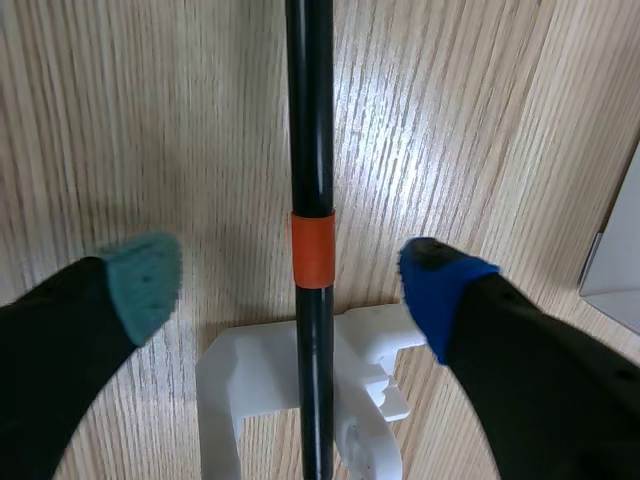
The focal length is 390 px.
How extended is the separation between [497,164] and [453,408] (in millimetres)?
137

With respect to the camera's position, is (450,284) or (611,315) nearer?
(450,284)

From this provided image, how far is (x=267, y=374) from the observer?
5.30 inches

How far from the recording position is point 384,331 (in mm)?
143

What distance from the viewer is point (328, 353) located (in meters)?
0.121

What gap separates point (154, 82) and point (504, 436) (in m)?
0.121

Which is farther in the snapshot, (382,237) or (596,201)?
(596,201)

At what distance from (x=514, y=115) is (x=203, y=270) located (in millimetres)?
125

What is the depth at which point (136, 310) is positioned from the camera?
10.2cm

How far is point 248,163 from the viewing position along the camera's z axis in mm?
121

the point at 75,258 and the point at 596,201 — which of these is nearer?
the point at 75,258

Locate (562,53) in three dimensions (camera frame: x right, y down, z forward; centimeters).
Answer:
(8.5, -6.6, 13.9)

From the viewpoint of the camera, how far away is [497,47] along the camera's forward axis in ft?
0.426

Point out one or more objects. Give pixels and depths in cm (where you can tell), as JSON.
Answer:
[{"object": "orange band", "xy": [313, 247]}, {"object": "small white holder", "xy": [270, 370], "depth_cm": 13.6}]

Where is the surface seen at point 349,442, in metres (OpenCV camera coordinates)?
(0.007, 0.066, 0.124)

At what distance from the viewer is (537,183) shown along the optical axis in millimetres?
161

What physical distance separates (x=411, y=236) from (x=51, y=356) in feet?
0.388

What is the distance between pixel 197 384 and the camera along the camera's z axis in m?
0.127
